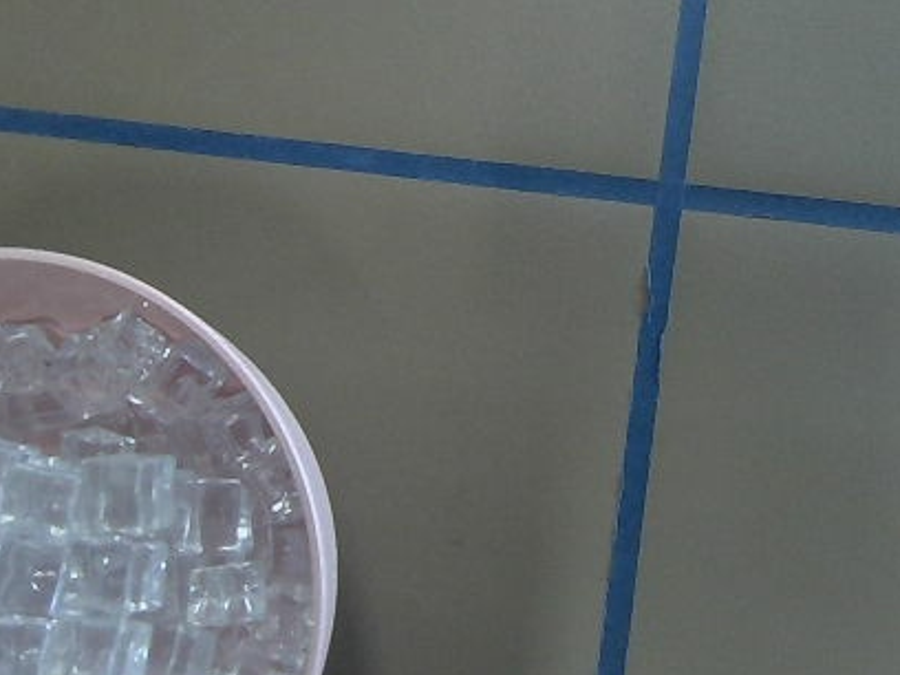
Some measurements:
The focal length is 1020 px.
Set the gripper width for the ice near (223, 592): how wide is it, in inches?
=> 1.0 inches.
